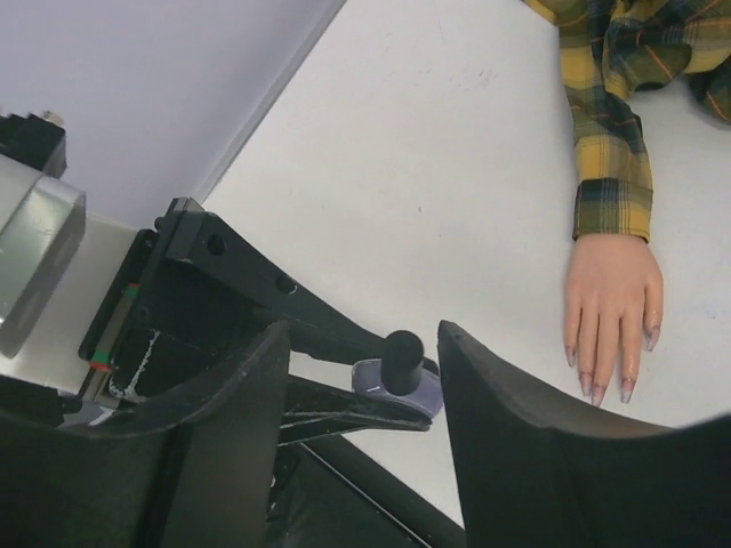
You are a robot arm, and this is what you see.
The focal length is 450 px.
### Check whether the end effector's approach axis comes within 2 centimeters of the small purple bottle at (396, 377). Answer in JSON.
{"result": false}

